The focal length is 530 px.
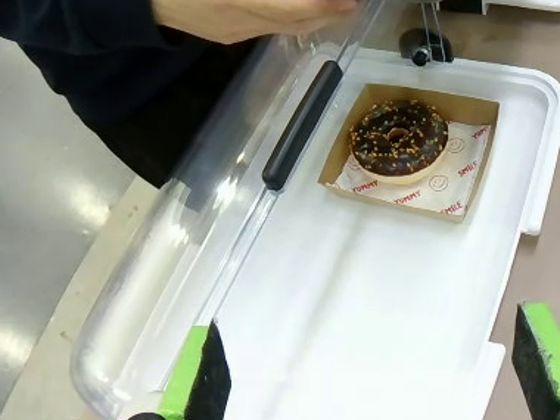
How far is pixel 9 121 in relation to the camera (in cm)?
250.5

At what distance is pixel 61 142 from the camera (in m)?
2.25

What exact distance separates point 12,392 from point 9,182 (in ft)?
3.33

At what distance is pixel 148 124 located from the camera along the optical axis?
2.096 feet

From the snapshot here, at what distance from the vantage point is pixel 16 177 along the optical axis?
7.375 feet

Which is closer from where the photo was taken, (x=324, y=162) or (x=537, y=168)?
(x=537, y=168)

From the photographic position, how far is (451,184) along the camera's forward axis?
46.7 cm

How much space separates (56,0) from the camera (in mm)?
351

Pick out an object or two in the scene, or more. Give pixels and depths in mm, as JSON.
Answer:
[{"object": "white tray", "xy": [534, 173], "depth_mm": 427}, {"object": "chocolate donut", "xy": [400, 139], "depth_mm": 480}]

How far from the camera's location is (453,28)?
576mm

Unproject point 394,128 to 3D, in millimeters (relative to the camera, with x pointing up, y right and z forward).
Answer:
(76, 107, 491)

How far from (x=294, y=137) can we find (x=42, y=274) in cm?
186.9

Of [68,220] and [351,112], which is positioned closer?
[351,112]

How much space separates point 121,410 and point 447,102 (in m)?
0.40

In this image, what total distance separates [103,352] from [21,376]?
165.1cm

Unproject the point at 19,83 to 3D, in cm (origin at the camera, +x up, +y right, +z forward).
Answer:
(66.0, -146.0, 266.4)

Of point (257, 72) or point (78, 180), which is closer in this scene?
point (257, 72)

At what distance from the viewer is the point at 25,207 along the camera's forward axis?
2123 millimetres
